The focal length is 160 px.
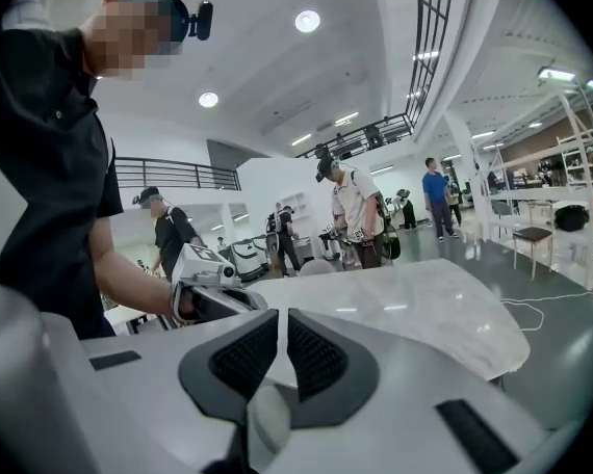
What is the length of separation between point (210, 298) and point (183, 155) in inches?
216.17

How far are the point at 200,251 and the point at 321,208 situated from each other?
399.7cm

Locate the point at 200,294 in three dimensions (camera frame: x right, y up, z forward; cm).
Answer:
(-11.9, -7.3, 17.0)

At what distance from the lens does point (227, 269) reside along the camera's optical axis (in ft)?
0.808

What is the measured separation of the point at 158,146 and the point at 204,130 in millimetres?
1917

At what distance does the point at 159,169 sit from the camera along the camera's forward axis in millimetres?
3069

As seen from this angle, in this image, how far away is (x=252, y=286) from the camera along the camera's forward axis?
1.087 meters

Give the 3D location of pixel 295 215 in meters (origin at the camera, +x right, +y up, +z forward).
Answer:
(-0.012, 0.596, 4.361)

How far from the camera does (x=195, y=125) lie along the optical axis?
159.76 inches

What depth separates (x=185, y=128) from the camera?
379.6 centimetres

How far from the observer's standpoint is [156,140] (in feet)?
9.827

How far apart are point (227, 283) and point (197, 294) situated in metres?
0.061

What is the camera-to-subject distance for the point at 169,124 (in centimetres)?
328.4

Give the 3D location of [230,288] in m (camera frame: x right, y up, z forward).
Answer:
(-0.104, -0.082, 0.230)

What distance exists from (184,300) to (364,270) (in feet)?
2.684

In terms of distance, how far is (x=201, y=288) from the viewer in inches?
7.11

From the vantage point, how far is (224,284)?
229 mm
